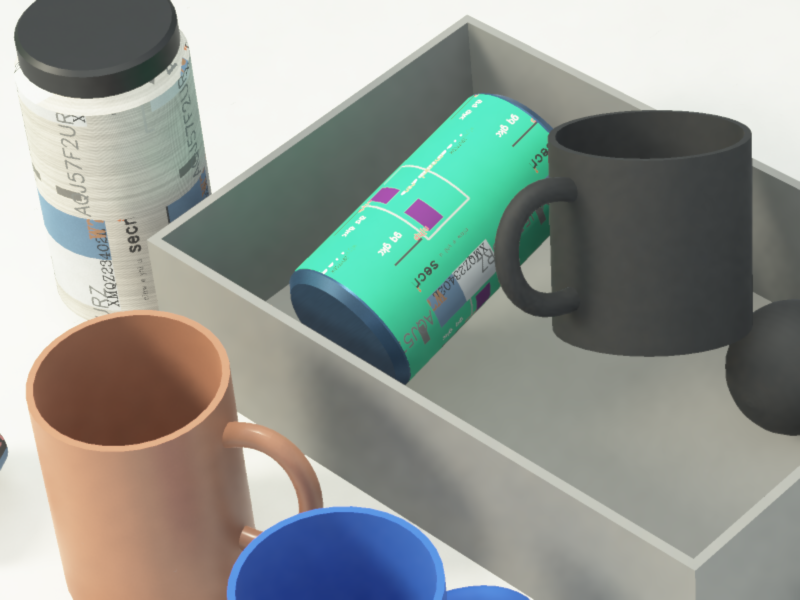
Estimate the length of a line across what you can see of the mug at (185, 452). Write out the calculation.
Real span ≈ 9.6 cm
Edge pixels: (44, 483), (277, 432)
Apparent span = √((277 − 44)² + (483 − 432)²) = 239 px
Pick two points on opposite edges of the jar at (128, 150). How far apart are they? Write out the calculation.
Real span ≈ 7.4 cm
Edge pixels: (32, 165), (203, 139)
Apparent span = √((203 − 32)² + (165 − 139)²) = 173 px
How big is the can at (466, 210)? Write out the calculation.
Real span ≈ 12.7 cm
Edge pixels: (335, 342), (550, 127)
Apparent span = √((550 − 335)² + (342 − 127)²) = 304 px
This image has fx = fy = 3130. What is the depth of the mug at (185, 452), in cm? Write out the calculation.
Depth = focal length × real span ÷ apparent span = 3130 × 9.6 ÷ 239 = 125.7 cm
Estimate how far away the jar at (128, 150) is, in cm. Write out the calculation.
Depth = focal length × real span ÷ apparent span = 3130 × 7.4 ÷ 173 = 133.9 cm
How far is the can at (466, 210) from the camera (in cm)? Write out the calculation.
Depth = focal length × real span ÷ apparent span = 3130 × 12.7 ÷ 304 = 130.8 cm
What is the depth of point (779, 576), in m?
1.22
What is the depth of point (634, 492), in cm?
129.3
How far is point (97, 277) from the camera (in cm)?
137.1
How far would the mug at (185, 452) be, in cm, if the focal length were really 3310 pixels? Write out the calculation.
Depth = focal length × real span ÷ apparent span = 3310 × 9.6 ÷ 239 = 133.0 cm
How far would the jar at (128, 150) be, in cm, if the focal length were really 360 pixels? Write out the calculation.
Depth = focal length × real span ÷ apparent span = 360 × 7.4 ÷ 173 = 15.4 cm
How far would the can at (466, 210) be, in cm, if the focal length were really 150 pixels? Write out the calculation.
Depth = focal length × real span ÷ apparent span = 150 × 12.7 ÷ 304 = 6.3 cm
